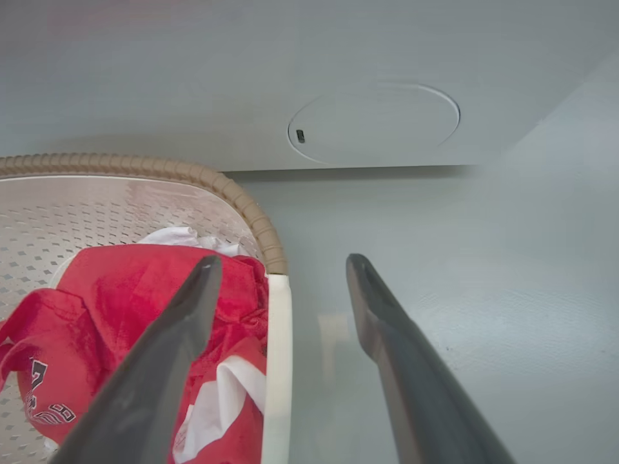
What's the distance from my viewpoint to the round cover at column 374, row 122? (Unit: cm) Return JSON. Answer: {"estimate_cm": 24}
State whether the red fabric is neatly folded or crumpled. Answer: Crumpled
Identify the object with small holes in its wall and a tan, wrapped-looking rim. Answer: It is a basket.
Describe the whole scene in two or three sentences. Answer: A perforated basket with a tan wrapped rim sits on the left, holding crumpled red and white fabric. Behind it is a plain grey panel with a round outline near its lower edge, and the surface to the right is smooth, grey-green and empty. Two dark gripper fingers reach in from the bottom of the view.
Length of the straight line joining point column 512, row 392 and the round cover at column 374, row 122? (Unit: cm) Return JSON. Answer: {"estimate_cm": 23}
